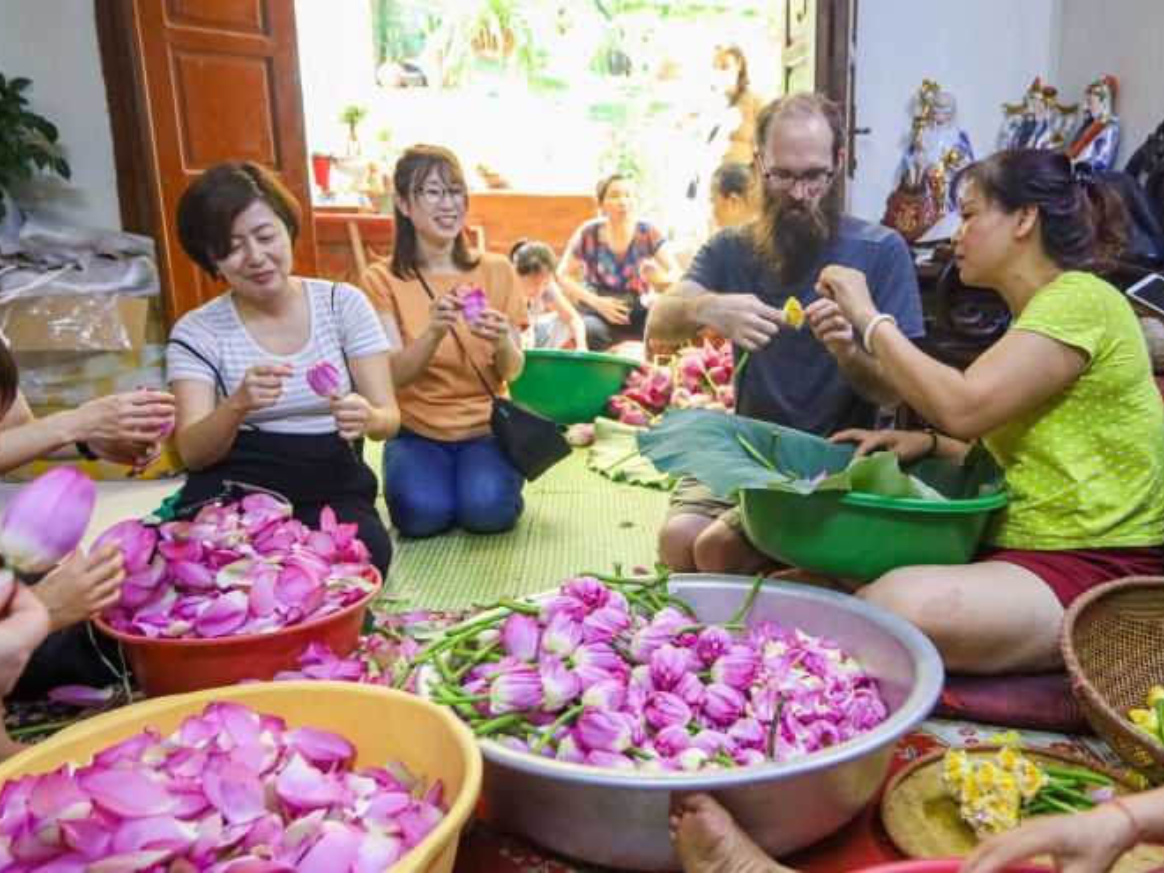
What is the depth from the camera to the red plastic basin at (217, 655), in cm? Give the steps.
Opposite edges: (93, 626), (380, 589)
Real span across the line of sight ~ 37.6 cm
Span in pixels = sqrt((380 - 93)**2 + (626 - 589)**2) = 289 px
Focal length ~ 910 px
Depth = focal length * real span / span in pixels = 910 * 37.6 / 289 = 118.4 cm
